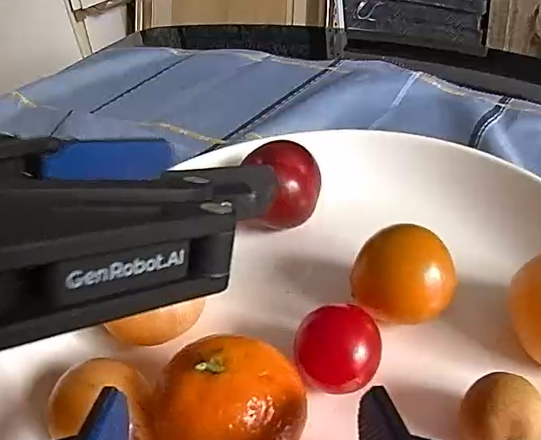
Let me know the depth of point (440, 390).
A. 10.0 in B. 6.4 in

B

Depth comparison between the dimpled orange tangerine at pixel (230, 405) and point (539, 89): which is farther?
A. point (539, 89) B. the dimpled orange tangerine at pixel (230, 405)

A

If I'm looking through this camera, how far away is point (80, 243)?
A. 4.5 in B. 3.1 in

B

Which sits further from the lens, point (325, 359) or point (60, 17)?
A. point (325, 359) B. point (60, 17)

B

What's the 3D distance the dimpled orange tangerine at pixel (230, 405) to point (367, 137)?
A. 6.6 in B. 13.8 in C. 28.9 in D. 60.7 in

A

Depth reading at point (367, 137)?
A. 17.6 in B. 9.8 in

B

